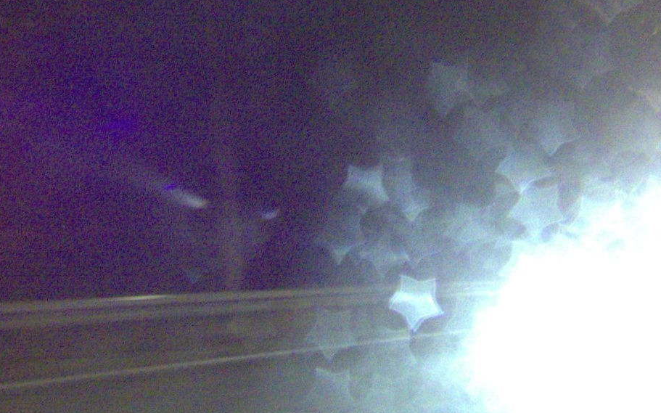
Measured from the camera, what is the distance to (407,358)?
9455 millimetres

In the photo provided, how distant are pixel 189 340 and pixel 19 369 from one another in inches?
122

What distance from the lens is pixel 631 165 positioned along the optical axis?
51.1 metres

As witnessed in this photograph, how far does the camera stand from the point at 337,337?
10733 mm

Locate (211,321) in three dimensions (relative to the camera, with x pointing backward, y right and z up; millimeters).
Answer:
(-11920, -1984, -1842)

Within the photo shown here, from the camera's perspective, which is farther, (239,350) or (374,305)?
(374,305)

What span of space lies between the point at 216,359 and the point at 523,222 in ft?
52.0

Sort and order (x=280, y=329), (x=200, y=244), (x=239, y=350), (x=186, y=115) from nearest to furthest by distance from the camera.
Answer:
(x=239, y=350), (x=280, y=329), (x=200, y=244), (x=186, y=115)

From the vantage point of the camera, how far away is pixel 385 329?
1185 centimetres

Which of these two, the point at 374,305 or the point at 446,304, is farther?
the point at 446,304

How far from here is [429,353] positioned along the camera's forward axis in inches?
387

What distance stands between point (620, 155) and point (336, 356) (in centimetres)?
5562

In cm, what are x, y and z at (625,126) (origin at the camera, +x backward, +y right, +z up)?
(-5865, 2393, 618)

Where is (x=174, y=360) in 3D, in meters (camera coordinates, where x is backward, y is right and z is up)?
(-8.87, -1.93, -1.84)

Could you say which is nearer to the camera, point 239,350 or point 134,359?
point 134,359

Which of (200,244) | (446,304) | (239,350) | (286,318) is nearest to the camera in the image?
(239,350)

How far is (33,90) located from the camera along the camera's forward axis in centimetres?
2292

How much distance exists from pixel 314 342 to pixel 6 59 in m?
5.83

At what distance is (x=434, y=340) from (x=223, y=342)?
130 inches

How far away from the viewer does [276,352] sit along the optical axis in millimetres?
9708

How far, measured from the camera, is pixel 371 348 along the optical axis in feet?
34.8

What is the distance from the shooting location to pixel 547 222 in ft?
72.8

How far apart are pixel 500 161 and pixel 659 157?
88.9 feet
